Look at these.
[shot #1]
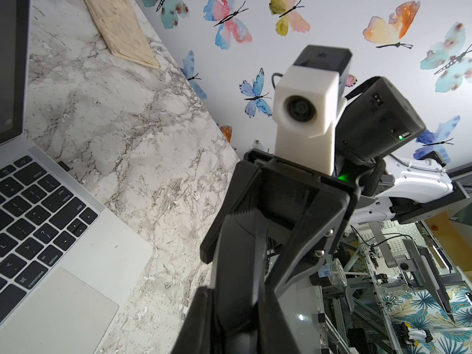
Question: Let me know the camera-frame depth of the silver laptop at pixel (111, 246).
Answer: 11.0 in.

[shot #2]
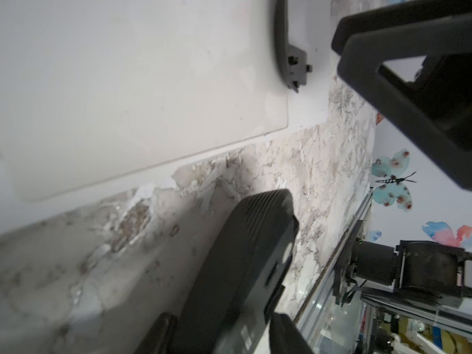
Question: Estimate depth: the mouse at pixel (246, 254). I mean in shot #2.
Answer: 3.4 in.

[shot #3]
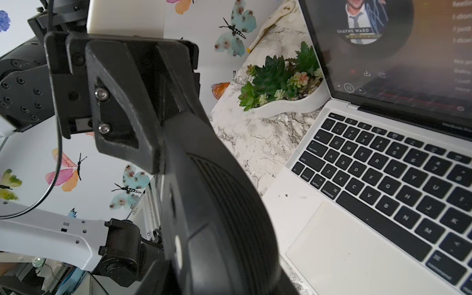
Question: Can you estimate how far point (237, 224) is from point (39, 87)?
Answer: 8.3 in.

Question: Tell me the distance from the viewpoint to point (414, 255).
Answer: 9.2 in.

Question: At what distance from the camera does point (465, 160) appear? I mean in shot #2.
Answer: 3.6 in.

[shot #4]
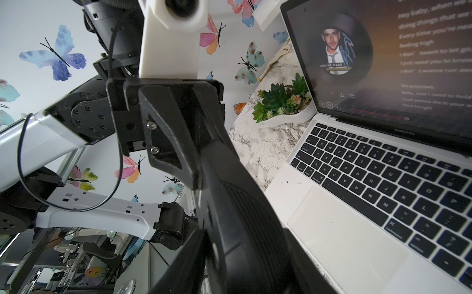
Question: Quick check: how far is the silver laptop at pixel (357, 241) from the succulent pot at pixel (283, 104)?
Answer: 10.5 in.

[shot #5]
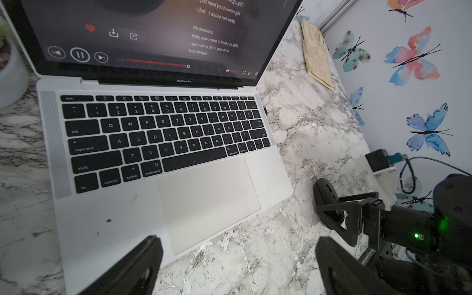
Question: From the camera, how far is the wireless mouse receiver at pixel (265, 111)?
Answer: 13.8 in.

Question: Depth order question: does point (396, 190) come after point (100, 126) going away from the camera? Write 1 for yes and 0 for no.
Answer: 1

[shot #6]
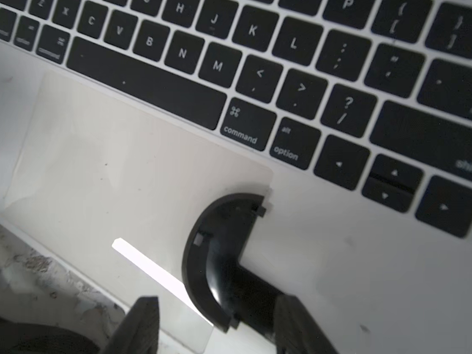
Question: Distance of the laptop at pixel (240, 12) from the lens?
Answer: 4.8 in.

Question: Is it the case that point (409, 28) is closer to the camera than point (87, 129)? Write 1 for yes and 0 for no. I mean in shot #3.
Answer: 0

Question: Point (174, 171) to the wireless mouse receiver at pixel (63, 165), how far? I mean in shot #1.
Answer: 7.9 in.

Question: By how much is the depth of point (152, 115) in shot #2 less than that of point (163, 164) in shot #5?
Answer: 5.4 in.

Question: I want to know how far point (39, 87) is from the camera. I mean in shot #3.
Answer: 6.9 in.

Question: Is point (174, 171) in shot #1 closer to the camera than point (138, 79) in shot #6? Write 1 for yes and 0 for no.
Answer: 0

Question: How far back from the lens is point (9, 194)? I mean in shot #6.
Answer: 6.0 in.

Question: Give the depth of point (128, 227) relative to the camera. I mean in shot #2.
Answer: 3.0 in.

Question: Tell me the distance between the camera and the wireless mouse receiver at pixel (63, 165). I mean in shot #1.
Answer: 10.7 in.

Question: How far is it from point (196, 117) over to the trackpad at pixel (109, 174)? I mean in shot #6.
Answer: 2.1 in.

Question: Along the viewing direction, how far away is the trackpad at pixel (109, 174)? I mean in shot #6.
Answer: 5.5 in.

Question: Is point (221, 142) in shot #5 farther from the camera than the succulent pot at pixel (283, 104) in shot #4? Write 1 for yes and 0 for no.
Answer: 0

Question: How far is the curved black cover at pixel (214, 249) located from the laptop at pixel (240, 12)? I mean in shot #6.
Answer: 3.9 in.

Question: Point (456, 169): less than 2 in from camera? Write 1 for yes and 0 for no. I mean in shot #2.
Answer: 0

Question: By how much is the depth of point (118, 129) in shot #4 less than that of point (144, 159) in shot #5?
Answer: 2.8 in.

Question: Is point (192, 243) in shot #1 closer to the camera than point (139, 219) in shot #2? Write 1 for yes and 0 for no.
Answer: 0

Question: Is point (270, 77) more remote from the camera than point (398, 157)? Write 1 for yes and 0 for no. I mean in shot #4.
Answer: 1

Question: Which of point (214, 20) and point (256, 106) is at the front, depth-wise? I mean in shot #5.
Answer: Point (214, 20).

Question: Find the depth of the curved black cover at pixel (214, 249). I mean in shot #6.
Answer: 5.0 in.

